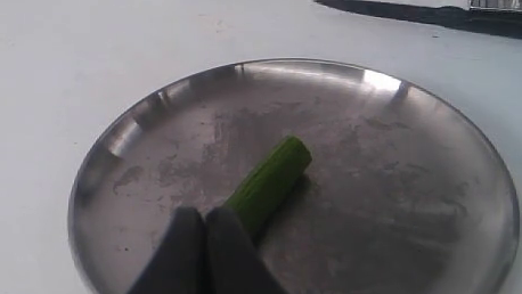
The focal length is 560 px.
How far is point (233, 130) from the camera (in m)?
0.40
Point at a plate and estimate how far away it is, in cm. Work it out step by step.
Pixel: (392, 244)
Edges: (89, 153), (515, 251)
Span in pixels = √((515 − 89)² + (251 − 153)²) = 437 px
Physical span ≈ 24.8 cm
Distance from the camera = focal length × physical span / span in pixels = 560 × 24.8 / 437 = 31.8 cm
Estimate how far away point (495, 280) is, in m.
0.26
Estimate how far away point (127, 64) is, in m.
0.49
